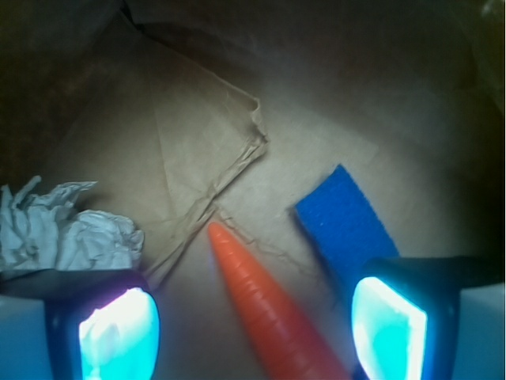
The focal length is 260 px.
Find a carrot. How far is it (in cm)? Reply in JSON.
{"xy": [292, 351], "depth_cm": 10.1}
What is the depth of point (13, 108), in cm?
11.4
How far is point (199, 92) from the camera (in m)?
0.134
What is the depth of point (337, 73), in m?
0.119
